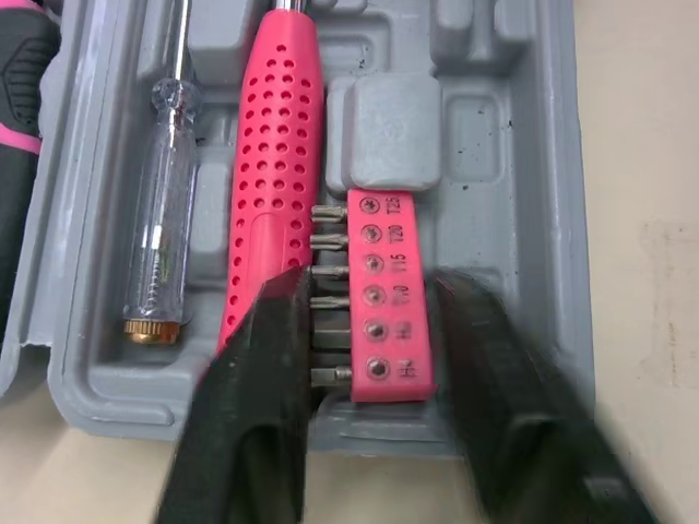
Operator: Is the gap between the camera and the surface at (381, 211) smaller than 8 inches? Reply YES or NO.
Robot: YES
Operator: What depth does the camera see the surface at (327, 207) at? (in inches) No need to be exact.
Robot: 4 inches
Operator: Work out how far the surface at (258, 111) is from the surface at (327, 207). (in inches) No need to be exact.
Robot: 1 inch
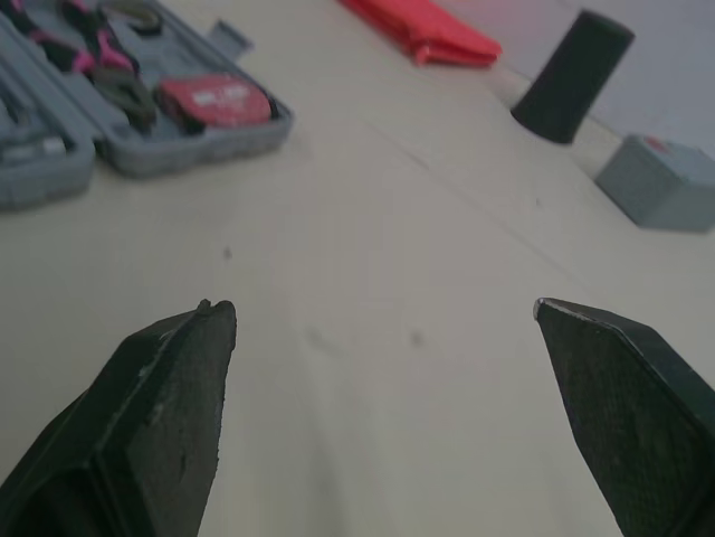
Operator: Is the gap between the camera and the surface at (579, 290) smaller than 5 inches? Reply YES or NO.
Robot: NO
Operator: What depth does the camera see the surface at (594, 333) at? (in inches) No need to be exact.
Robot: 3 inches
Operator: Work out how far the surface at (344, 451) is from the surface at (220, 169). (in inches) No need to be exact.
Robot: 7 inches
